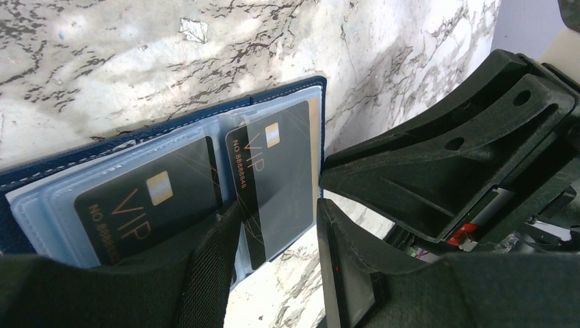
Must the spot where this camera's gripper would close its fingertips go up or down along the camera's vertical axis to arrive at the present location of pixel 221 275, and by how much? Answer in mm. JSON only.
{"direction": "down", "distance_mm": 20}

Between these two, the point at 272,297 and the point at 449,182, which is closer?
the point at 449,182

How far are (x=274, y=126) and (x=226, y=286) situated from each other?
0.08 m

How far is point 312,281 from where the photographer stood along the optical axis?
25.1 cm

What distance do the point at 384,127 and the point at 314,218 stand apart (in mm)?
112

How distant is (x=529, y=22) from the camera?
1.448 ft

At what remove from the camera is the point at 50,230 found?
0.287 feet

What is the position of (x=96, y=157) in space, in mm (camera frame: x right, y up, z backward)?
(-65, 3, -96)

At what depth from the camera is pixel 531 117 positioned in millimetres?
126

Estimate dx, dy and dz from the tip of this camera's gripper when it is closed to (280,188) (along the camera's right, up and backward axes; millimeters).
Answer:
(0, 7, -17)

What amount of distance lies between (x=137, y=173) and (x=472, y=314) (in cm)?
10.3

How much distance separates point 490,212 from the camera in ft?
0.53

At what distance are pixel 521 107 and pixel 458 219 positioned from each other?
68 mm

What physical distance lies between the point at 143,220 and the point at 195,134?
0.04m

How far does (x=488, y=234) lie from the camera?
16.3 centimetres

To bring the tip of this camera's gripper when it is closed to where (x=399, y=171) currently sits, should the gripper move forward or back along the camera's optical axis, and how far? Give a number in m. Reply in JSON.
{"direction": "forward", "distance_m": 0.022}

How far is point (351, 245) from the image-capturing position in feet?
0.28

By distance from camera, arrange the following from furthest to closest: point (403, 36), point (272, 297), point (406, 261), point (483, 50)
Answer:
point (483, 50) > point (403, 36) > point (272, 297) > point (406, 261)

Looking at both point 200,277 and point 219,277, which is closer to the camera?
point 200,277

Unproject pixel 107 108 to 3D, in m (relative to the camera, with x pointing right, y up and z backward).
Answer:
(-0.062, 0.020, -0.098)

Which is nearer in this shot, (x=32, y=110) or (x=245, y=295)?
(x=32, y=110)

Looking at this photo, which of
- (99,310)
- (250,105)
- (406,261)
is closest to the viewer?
(99,310)

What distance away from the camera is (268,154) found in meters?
0.15

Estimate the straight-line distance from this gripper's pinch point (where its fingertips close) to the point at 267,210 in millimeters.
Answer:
16

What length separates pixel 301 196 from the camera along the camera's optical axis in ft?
0.61

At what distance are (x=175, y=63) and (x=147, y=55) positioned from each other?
1.0 cm

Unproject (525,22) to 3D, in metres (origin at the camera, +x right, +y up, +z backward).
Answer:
(0.353, 0.220, -0.445)
